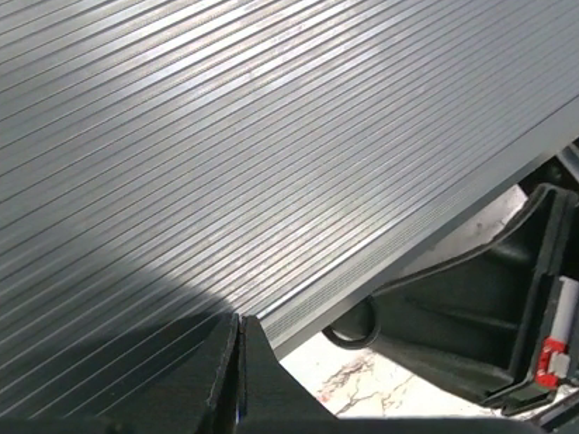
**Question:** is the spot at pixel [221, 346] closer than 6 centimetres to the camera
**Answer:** Nope.

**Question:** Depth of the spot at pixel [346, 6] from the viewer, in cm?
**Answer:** Around 15.3 centimetres.

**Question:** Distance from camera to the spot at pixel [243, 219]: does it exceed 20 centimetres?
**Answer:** Nope.

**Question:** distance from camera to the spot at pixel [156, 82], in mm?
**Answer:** Around 129 millimetres.

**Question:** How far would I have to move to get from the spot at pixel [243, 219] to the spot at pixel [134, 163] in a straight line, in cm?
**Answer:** Around 3.2 centimetres.

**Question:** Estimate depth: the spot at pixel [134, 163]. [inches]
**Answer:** Around 5.1 inches.

